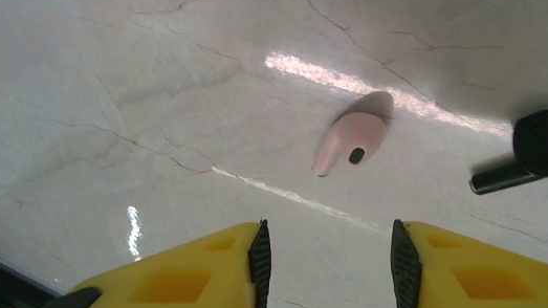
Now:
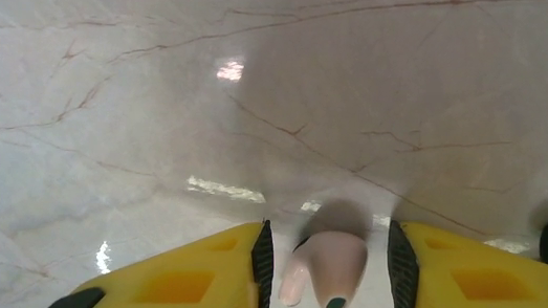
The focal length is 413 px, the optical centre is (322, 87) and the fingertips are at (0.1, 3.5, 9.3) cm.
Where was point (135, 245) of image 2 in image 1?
[209, 120]
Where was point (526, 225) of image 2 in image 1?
[505, 118]
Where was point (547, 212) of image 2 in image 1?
[521, 107]
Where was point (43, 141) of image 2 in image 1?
[163, 25]
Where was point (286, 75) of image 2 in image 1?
out of view
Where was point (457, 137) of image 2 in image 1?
[460, 41]
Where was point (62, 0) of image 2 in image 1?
out of view
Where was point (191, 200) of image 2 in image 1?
[260, 81]
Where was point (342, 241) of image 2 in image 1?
[367, 120]
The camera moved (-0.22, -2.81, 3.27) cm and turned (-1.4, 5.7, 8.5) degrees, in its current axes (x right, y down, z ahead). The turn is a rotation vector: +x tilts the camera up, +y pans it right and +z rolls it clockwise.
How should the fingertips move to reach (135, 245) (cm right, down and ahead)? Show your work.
Same point in image 1: (209, 120)
Lens distortion: small
Without the rotation = (209, 120) rotated by (1.4, -5.7, -8.5) degrees = (170, 131)
Shift in y = 131 − 245 = -114 px
Pixels from centre = 131 − 87 = 44 px
Depth = (focal length × move down − pixels from centre × move ahead) ÷ shift = (413 × (-2.81) − 44 × 3.27) ÷ (-114) = (-1160.53 − 143.88) ÷ (-114) = -1304.41 ÷ (-114) = 11.4 cm
Right of the camera = (x − centre x) × depth ÷ focal length = (135 − 322) × 11.4 ÷ 413 = -5.2 cm
Down from the camera = (y − centre y) × depth ÷ focal length = (245 − 87) × 11.4 ÷ 413 = 4.4 cm
From the fingertips = (right, down, depth) − fingertips = (-5.2, 4.4, 11.4) − (0.1, 3.5, 9.3) = (-5.3, 0.9, 2.1) cm
Between the fingers? no
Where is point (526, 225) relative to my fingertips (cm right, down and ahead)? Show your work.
Same point in image 1: (505, 118)
Lens distortion: small
Without the rotation = (505, 118) rotated by (1.4, -5.7, -8.5) degrees = (459, 84)
Shift in y = 84 − 225 = -141 px
Pixels from centre = 84 − 87 = -3 px
Depth = (focal length × move down − pixels from centre × move ahead) ÷ shift = (413 × (-2.81) − (-3) × 3.27) ÷ (-141) = (-1160.53 − (-9.81)) ÷ (-141) = -1150.72 ÷ (-141) = 8.2 cm
Right of the camera = (x − centre x) × depth ÷ focal length = (526 − 322) × 8.2 ÷ 413 = 4.1 cm
Down from the camera = (y − centre y) × depth ÷ focal length = (225 − 87) × 8.2 ÷ 413 = 2.7 cm
From the fingertips = (right, down, depth) − fingertips = (4.1, 2.7, 8.2) − (0.1, 3.5, 9.3) = (4.0, -0.8, -1.1) cm
Between the fingers? maybe
